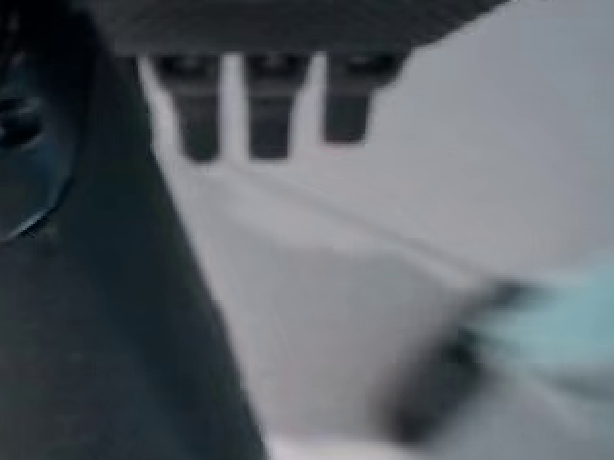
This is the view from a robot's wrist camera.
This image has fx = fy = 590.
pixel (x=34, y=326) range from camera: 3 inches
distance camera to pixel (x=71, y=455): 3 inches
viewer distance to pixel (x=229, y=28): 3 inches
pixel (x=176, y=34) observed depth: 3 inches
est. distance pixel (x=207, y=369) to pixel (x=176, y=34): 2 inches
